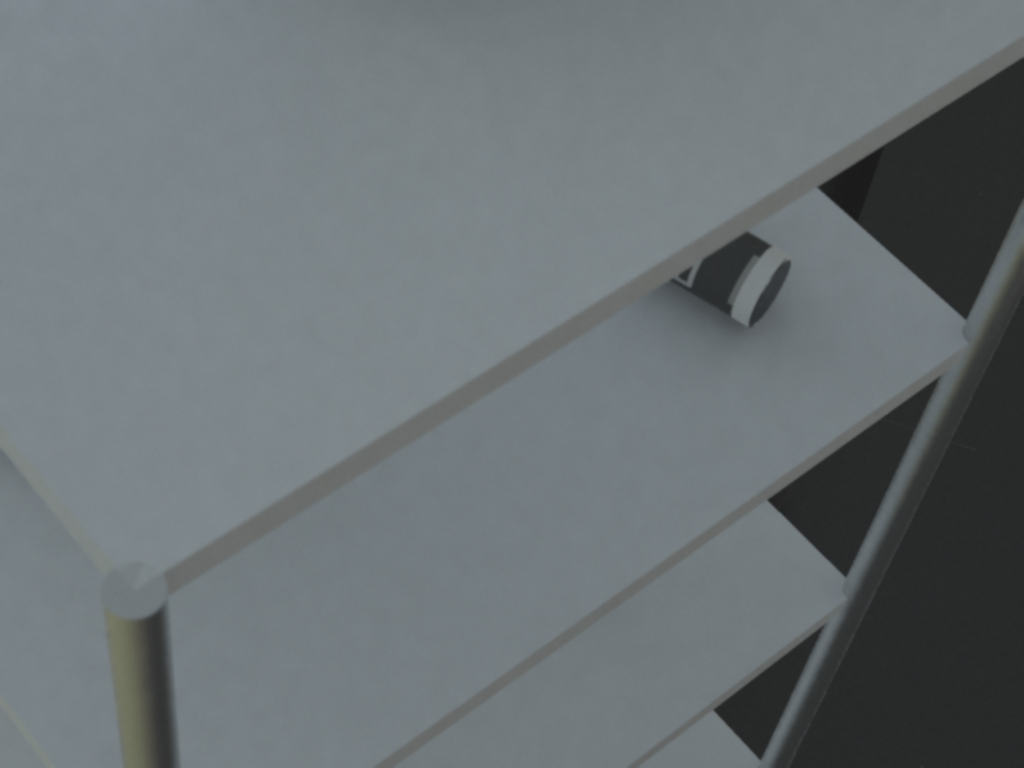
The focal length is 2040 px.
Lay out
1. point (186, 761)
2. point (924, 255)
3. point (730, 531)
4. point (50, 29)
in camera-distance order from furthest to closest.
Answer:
point (924, 255) > point (730, 531) > point (186, 761) > point (50, 29)

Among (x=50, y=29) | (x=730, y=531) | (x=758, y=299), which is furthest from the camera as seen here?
(x=730, y=531)

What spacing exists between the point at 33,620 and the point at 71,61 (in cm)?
17.7

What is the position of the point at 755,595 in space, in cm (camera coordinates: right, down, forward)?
(9.4, 8.2, 79.0)

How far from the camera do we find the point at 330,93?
465 mm

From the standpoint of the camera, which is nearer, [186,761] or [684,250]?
[684,250]

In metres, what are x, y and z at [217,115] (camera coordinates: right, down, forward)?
(-0.066, -0.060, 0.458)

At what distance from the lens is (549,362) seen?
636mm

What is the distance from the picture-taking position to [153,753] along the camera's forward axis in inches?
16.97

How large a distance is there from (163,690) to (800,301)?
0.311m

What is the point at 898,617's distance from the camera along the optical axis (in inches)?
47.00

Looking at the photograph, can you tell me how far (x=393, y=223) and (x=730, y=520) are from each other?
0.209 meters

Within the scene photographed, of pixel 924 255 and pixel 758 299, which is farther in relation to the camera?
pixel 924 255

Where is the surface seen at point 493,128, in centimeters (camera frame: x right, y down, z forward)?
(-0.4, -5.8, 46.4)

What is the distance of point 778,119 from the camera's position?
1.557 feet

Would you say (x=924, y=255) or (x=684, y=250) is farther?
(x=924, y=255)

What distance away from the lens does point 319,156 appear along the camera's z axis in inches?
17.87

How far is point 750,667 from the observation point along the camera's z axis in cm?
77.2

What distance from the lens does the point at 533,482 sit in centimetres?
61.0

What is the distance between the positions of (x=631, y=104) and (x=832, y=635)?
395mm

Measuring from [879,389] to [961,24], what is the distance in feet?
0.556

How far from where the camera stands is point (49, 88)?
1.501 feet

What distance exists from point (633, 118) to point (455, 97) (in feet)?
0.135
